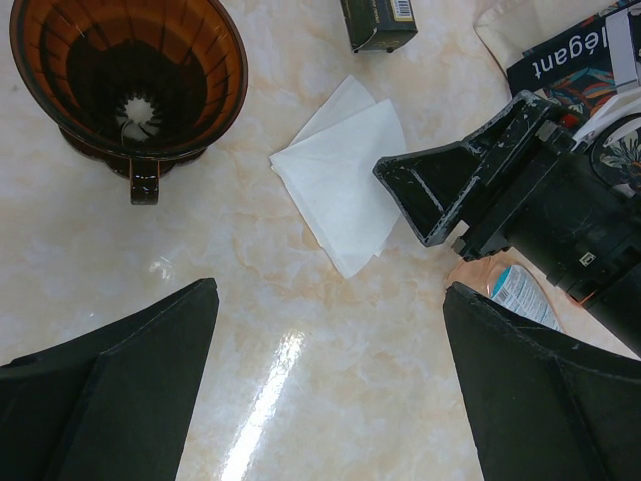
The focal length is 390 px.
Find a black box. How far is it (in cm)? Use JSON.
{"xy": [382, 25], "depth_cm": 31.0}
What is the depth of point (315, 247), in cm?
31.8
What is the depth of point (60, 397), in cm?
6.5
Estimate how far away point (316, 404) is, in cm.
31.1
